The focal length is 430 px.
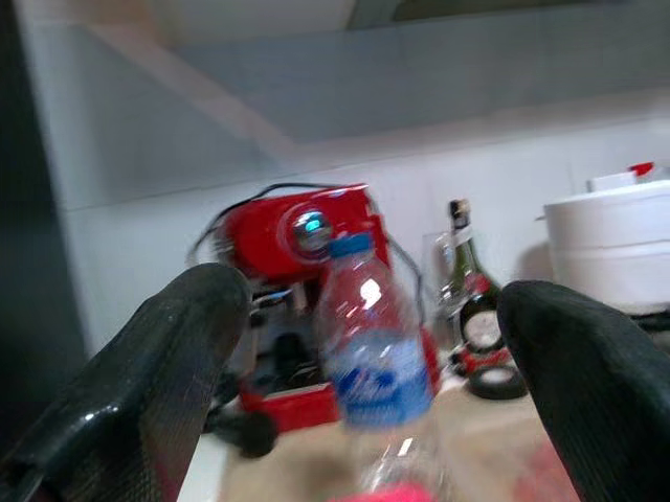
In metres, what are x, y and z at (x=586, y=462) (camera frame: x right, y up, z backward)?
(0.040, -0.033, -0.068)

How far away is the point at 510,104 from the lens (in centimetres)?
81.5

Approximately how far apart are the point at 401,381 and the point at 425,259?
19.93 inches

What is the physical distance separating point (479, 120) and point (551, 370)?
809 mm

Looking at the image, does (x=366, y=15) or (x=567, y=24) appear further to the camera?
(x=567, y=24)

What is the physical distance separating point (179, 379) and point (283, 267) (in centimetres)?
44.0

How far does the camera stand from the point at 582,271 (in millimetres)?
605

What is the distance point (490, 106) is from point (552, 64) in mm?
164

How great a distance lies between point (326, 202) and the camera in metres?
0.509

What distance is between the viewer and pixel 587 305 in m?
0.076

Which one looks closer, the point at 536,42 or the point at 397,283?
the point at 397,283

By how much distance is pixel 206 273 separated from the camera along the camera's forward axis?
0.294ft

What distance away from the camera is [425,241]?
75.4cm

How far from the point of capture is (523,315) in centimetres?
8.9

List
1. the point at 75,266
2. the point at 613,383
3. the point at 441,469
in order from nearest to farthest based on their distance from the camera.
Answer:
the point at 613,383 → the point at 441,469 → the point at 75,266

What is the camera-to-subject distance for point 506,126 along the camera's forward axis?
0.811m

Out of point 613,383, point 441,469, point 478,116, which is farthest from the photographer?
point 478,116

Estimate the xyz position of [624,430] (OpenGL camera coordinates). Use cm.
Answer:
(4.0, -2.5, -5.9)

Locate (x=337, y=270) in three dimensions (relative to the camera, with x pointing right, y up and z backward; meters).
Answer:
(0.000, -0.011, -0.278)

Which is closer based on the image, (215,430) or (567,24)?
(215,430)

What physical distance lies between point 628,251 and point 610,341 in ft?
2.016

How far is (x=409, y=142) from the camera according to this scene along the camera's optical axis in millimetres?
775

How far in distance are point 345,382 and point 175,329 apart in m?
0.210
